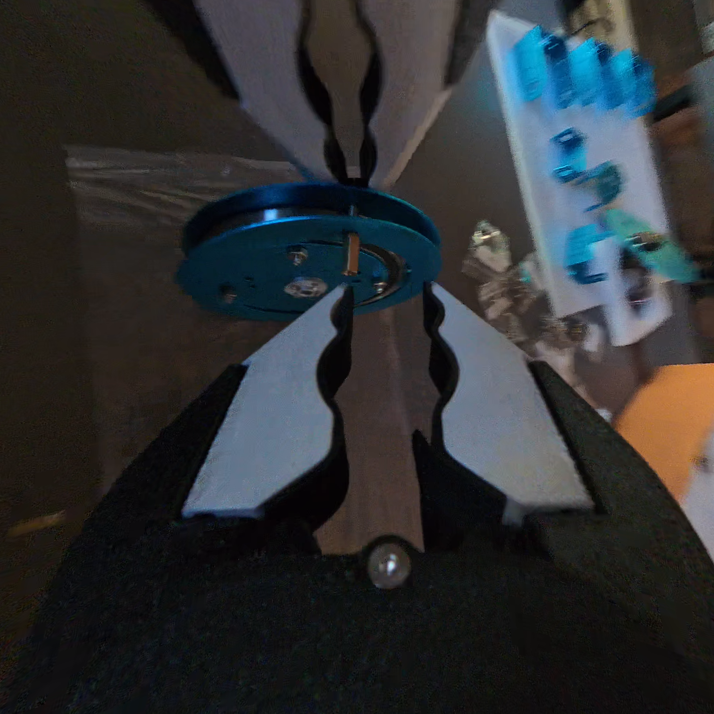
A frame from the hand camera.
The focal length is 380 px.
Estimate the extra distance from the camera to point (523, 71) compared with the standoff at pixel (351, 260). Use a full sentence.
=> Relative to the standoff at pixel (351, 260), point (523, 71) is further back by 203 mm.
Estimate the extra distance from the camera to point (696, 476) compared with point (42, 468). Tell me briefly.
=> Relative to point (42, 468), point (696, 476) is further back by 154 mm.
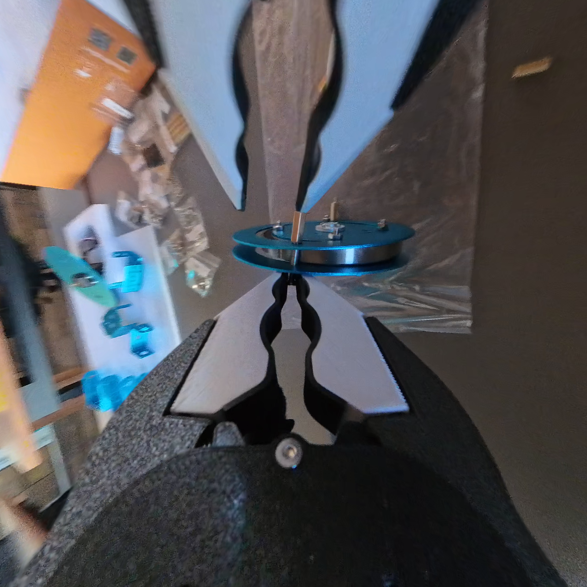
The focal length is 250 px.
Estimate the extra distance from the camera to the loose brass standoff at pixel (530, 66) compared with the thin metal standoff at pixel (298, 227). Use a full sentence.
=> Relative to the thin metal standoff at pixel (298, 227), the loose brass standoff at pixel (530, 66) is further back by 25 mm.
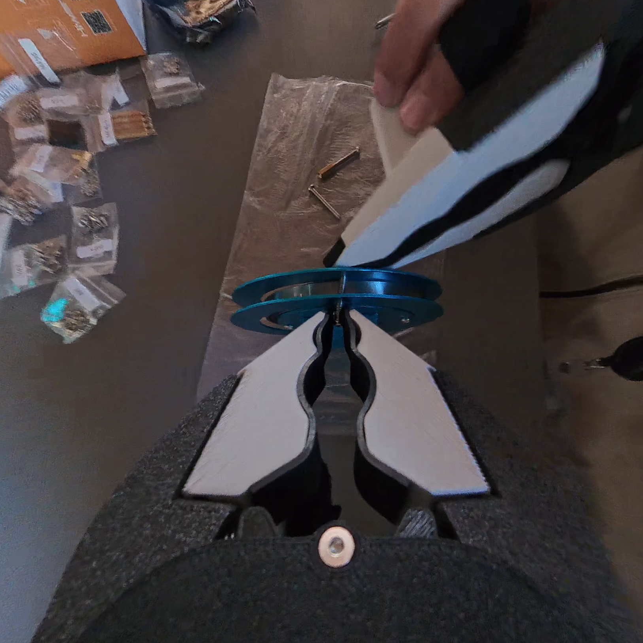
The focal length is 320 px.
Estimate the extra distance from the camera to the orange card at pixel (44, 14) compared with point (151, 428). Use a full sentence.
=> Relative to point (151, 428), the orange card at pixel (44, 14) is further back by 42 mm.
